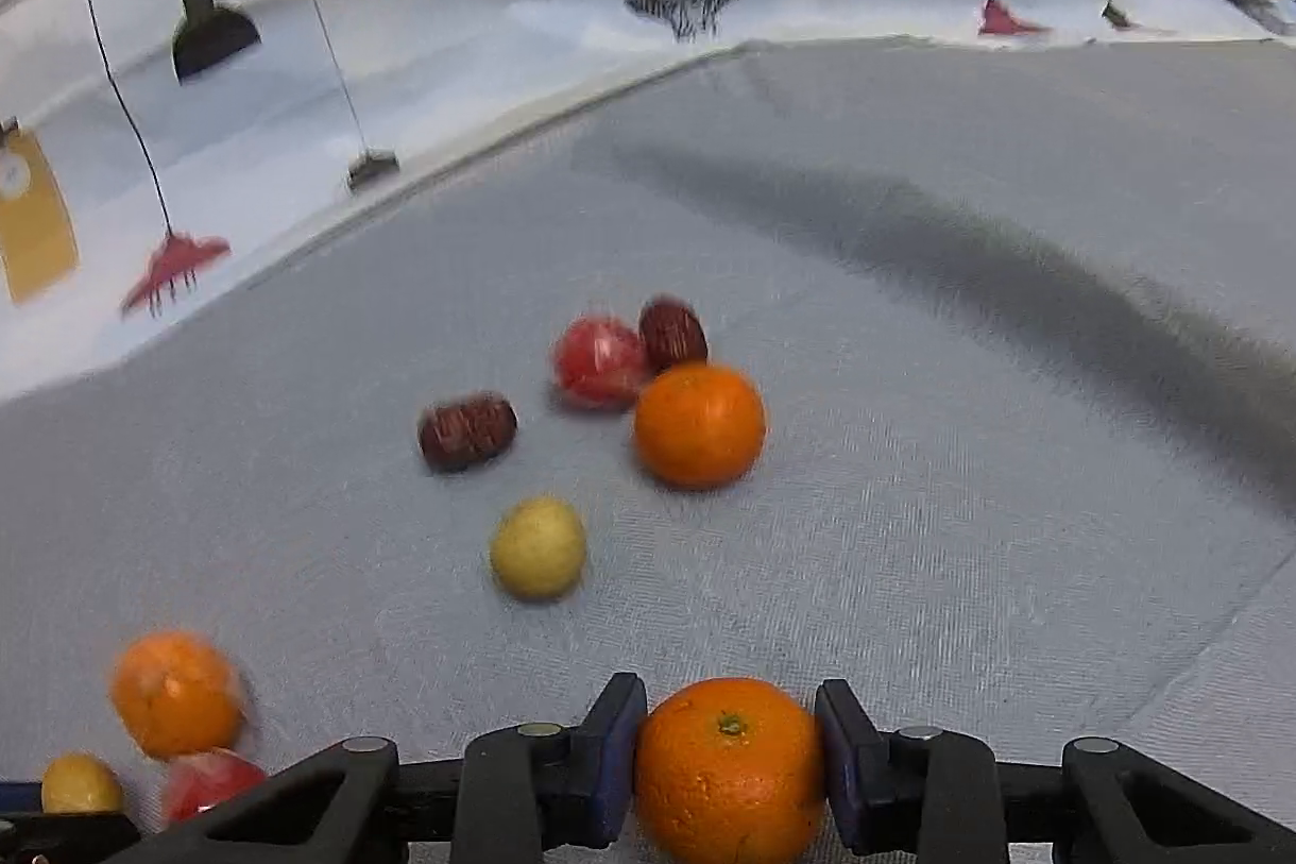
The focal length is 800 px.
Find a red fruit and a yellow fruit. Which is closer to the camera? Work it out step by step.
Red fruit: at (597, 360), depth ≈ 23.8 cm
Yellow fruit: at (538, 547), depth ≈ 19.1 cm
Comparison: 19.1 < 23.8
Closer: yellow fruit
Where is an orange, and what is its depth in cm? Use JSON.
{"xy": [729, 792], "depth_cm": 10.9}
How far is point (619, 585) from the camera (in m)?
0.197
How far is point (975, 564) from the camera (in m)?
0.187
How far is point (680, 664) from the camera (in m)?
0.179
